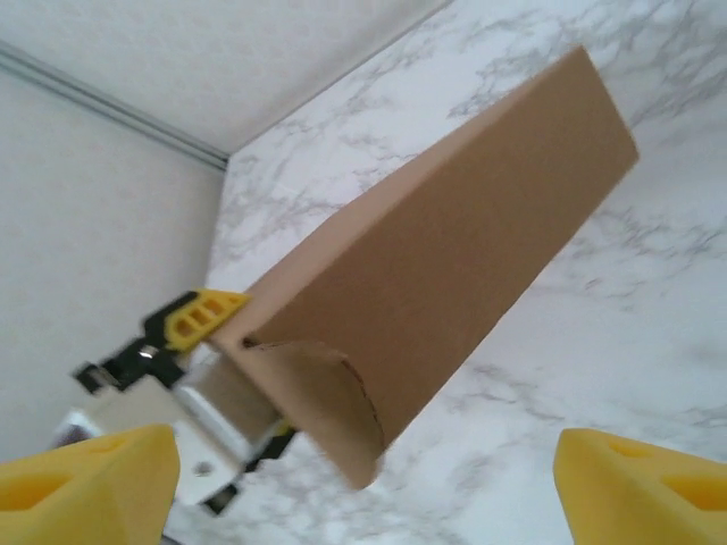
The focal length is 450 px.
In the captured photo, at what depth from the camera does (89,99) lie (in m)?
0.798

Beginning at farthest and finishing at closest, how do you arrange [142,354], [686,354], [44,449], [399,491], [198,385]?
[44,449], [399,491], [686,354], [142,354], [198,385]

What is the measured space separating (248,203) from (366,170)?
309 mm

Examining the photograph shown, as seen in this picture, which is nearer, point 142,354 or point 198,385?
point 198,385

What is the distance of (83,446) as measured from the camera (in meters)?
0.079

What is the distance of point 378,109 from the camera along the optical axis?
606 mm

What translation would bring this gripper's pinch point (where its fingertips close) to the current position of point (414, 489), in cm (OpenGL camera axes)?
(4.6, -16.1, -31.8)

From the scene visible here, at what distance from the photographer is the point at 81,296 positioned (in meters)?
0.747

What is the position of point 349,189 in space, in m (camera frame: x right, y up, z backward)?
(-0.019, 0.118, -0.605)

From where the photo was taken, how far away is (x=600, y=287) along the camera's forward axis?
0.341m

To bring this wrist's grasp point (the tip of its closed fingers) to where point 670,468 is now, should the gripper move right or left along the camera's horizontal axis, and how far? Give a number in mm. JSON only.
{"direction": "right", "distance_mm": 49}

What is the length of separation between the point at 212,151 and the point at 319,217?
456 millimetres

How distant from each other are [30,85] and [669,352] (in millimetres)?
967

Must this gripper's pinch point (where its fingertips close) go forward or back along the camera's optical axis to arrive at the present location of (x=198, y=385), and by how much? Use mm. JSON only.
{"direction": "forward", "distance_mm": 74}

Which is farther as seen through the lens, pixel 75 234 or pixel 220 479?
pixel 75 234

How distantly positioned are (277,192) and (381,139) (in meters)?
0.236

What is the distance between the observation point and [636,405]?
0.998 feet

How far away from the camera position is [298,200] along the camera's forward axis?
0.691 meters

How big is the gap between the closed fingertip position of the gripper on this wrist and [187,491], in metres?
0.115

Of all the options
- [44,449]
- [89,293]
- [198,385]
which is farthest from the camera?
[89,293]

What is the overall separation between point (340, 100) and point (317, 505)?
1.826 feet

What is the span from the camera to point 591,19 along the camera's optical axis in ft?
1.340

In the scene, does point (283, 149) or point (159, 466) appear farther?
point (283, 149)

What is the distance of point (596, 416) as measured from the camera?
320mm

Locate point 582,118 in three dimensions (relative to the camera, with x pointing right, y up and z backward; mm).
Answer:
(83, 60, -168)

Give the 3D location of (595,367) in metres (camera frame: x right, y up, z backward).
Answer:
(0.172, -0.067, -0.329)

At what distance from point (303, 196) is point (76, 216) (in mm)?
413
